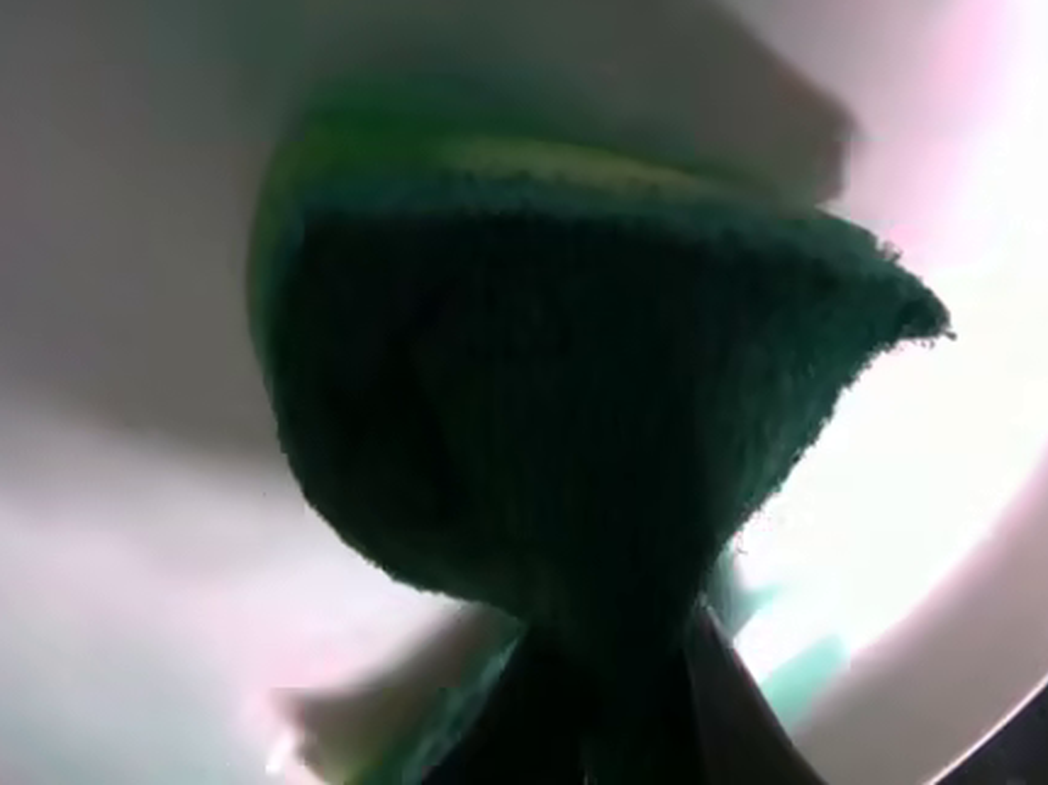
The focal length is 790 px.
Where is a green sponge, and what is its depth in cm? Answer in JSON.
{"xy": [566, 371], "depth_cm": 7.5}
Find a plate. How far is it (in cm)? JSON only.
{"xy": [57, 566], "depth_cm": 8.6}
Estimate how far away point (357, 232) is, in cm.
7.4
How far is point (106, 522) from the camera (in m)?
0.085
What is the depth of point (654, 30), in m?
0.078
